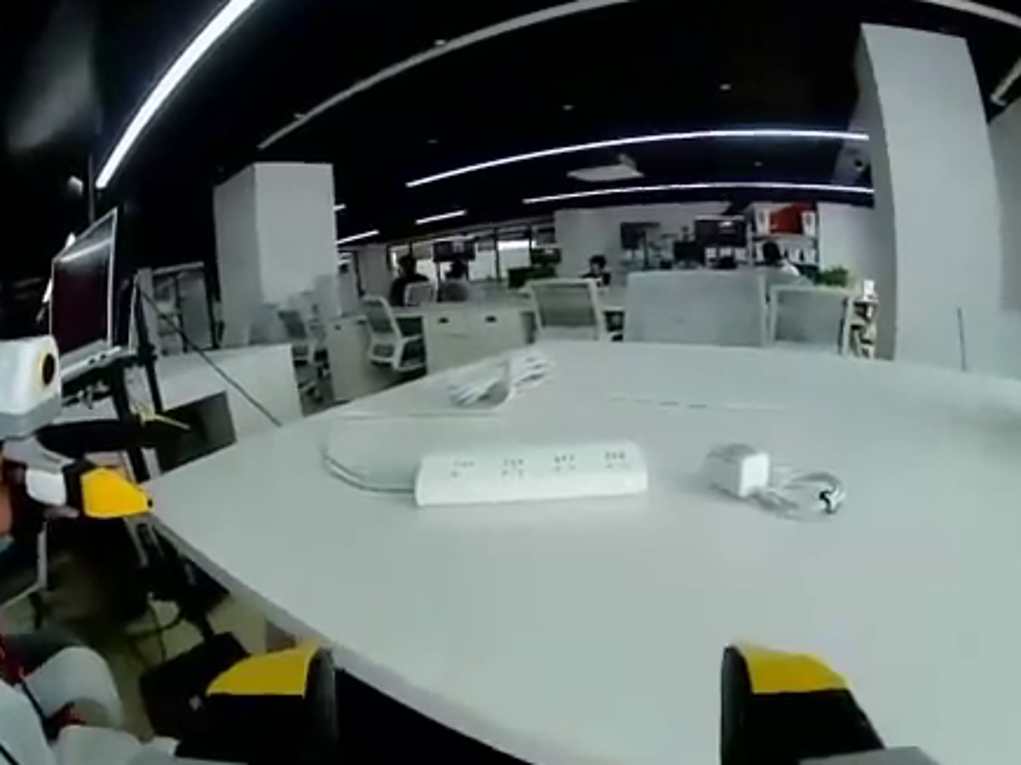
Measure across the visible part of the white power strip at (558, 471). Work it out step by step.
Real span ~ 20.3 cm
Endpoints: (416, 480), (646, 467)
Span in pixels = sqrt((646 - 416)**2 + (480 - 467)**2) = 230 px
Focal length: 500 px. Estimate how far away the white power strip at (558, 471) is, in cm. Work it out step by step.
Depth = focal length * real span / span in pixels = 500 * 20.3 / 230 = 44.1 cm
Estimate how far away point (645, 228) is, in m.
4.91
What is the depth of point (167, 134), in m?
2.85
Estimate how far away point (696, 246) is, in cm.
478.2
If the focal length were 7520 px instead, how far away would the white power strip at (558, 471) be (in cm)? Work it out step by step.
Depth = focal length * real span / span in pixels = 7520 * 20.3 / 230 = 663.7 cm
